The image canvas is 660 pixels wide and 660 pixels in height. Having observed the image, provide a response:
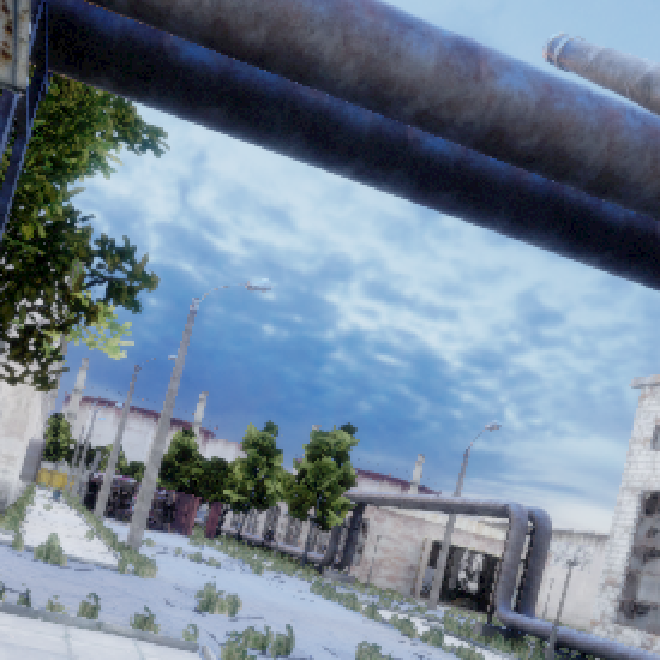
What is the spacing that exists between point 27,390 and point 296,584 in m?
15.1

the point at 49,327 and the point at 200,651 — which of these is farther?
the point at 200,651

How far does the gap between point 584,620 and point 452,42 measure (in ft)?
207

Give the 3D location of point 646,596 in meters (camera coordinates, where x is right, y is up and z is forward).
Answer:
(12.08, -10.59, 30.79)

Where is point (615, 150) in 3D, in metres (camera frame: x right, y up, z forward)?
(1.76, 1.07, 5.58)

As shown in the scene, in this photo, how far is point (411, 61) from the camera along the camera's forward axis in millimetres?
5121

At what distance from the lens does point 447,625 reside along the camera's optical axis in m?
27.7

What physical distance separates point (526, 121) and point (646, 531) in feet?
95.3

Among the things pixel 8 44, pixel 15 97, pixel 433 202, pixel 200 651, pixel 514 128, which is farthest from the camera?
pixel 200 651

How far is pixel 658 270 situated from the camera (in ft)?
22.7

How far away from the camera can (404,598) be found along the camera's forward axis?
143 ft

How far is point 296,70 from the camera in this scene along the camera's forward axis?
510 centimetres

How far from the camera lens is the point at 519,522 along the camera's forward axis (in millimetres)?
28948

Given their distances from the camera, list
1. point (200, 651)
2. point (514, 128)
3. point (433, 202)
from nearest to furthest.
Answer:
point (514, 128)
point (433, 202)
point (200, 651)

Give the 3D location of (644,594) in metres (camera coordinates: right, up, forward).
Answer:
(11.98, -10.49, 30.76)

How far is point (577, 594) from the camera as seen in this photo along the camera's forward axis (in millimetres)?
62079

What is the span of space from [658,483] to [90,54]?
2889cm

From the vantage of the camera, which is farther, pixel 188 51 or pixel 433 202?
pixel 433 202

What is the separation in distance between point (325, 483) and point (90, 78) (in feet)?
132

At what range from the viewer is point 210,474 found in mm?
63830

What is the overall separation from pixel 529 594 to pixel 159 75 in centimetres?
2708

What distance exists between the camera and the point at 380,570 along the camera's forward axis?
154ft

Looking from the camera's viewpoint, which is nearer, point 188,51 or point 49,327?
point 188,51
